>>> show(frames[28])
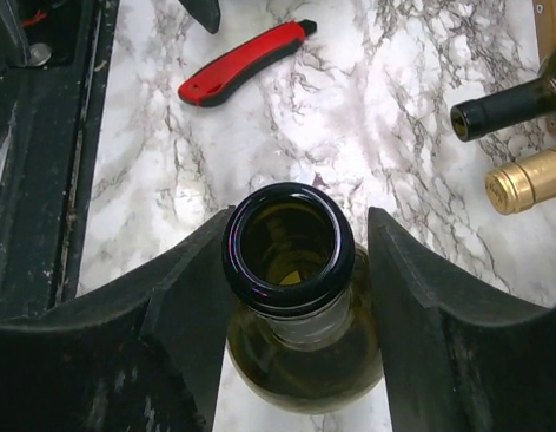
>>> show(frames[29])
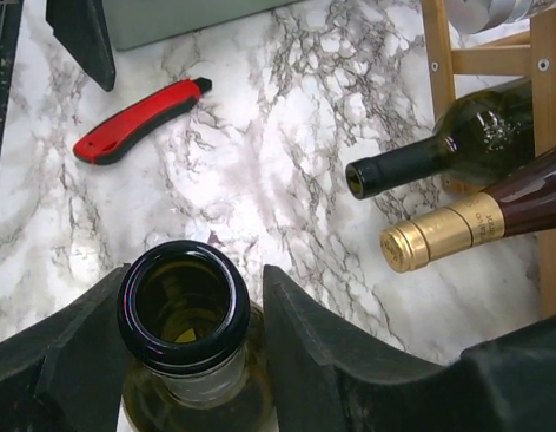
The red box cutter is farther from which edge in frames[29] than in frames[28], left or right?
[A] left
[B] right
[B] right

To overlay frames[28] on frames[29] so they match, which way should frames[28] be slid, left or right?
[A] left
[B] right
[A] left

